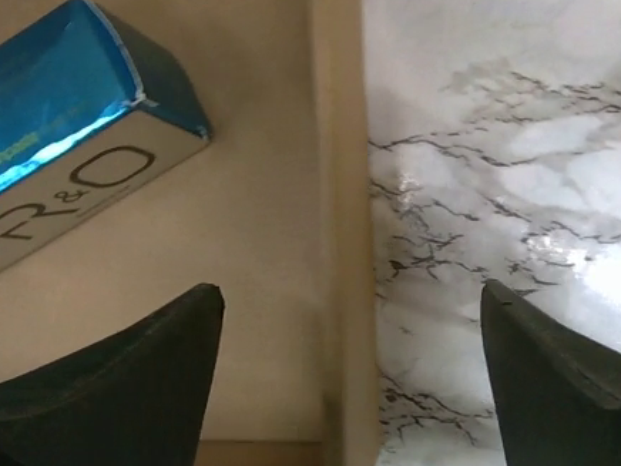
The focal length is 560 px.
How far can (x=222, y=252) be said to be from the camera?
0.20 metres

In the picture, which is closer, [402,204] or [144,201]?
[402,204]

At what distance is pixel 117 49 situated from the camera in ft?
0.54

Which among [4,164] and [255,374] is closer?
[4,164]

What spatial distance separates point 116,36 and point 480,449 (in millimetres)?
170

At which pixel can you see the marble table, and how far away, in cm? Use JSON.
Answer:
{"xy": [596, 164], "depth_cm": 17.2}

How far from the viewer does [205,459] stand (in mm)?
192

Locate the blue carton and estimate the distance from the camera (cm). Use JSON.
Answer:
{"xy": [27, 178], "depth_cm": 17.2}

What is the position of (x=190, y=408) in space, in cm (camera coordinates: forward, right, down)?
(12.9, -2.6, 3.9)

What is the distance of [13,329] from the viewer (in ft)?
0.75

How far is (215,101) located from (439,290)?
0.10m

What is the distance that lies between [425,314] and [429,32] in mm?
96

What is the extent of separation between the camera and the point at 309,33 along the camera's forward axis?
19.8 centimetres

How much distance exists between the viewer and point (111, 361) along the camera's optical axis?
0.322ft

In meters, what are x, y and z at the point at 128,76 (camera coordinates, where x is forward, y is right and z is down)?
(0.162, -0.051, -0.044)

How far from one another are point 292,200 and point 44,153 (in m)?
0.08

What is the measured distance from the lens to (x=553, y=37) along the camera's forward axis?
0.578 feet

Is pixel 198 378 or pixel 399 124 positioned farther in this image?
pixel 399 124

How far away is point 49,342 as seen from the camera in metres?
0.22
